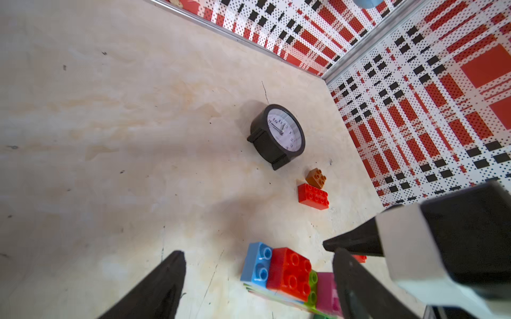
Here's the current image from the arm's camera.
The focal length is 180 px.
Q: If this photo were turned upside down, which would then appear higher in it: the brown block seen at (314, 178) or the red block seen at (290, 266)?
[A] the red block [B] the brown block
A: A
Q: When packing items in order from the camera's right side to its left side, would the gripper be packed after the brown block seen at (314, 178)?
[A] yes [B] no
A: A
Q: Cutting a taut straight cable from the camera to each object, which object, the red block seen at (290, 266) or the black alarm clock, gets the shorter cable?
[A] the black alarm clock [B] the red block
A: B
